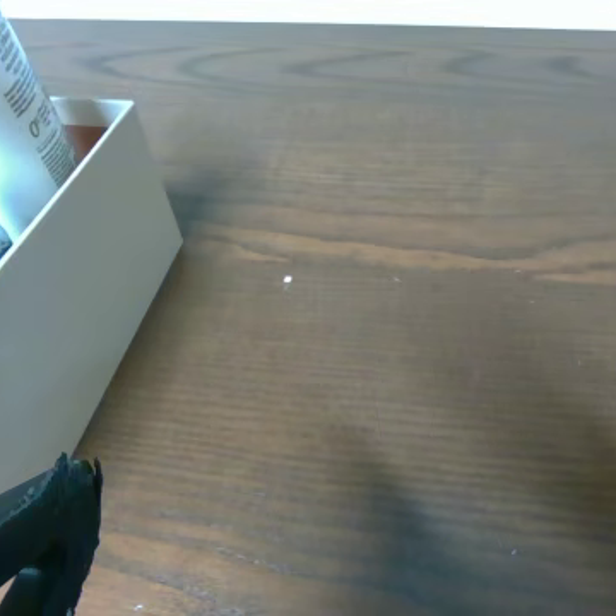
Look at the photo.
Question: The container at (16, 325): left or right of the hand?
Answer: Left

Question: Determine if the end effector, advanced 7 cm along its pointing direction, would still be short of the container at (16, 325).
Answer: Yes

